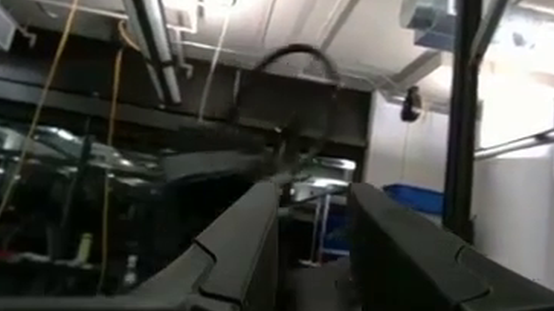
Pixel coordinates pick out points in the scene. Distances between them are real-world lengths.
| distance between point (502, 118) and point (545, 34) | 0.89 m |
| range point (119, 104) to point (299, 310) | 4.47 m |
| distance from camera to point (458, 206) | 0.79 m |
| point (119, 104) distance from lens | 4.42 m |
